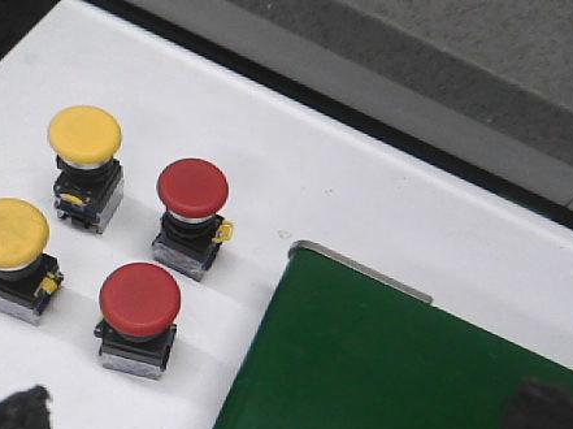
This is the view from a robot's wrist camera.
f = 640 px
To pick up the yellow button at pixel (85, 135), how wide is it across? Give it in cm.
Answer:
3.7 centimetres
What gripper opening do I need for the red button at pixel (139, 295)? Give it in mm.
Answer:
37 millimetres
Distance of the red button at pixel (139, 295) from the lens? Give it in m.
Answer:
0.303 metres
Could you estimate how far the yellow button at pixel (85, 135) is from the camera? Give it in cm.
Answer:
34.0 centimetres
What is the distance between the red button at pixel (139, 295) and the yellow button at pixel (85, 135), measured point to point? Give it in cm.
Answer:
9.9 centimetres
